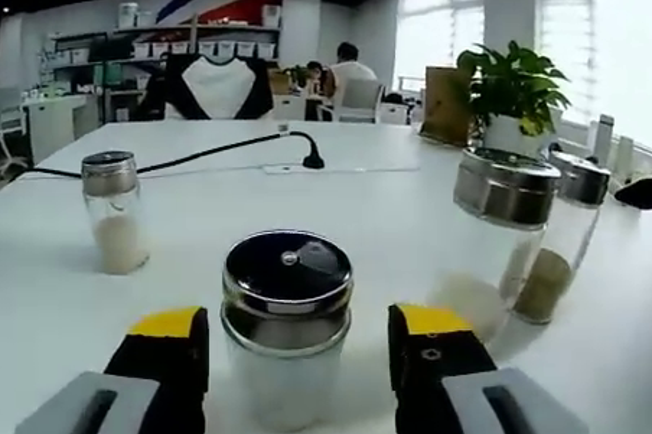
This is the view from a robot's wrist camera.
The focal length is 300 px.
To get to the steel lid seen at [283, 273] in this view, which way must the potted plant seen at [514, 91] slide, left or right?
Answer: left
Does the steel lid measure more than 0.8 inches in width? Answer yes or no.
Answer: yes
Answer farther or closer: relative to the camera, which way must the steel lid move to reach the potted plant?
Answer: farther
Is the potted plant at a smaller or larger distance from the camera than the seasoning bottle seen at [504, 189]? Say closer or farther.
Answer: farther
